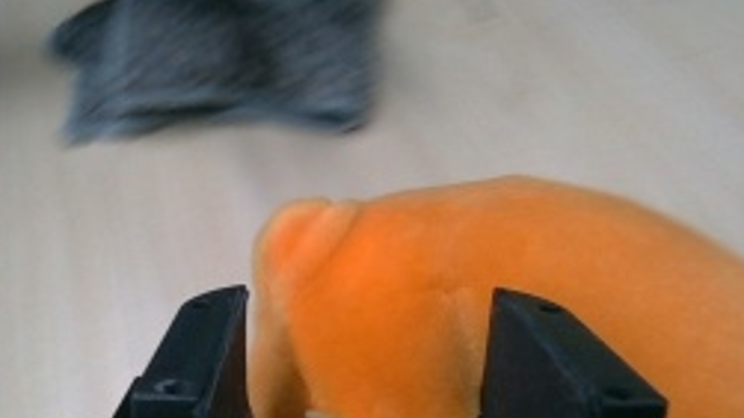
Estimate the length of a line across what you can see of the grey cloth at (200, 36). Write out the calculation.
Actual span ≈ 15.8 cm
Edges: (51, 43), (374, 28)
Span in the image = √((374 - 51)² + (43 - 28)²) = 323 px
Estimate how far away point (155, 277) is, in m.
0.257
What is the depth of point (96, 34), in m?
0.314
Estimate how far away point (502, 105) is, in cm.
28.7
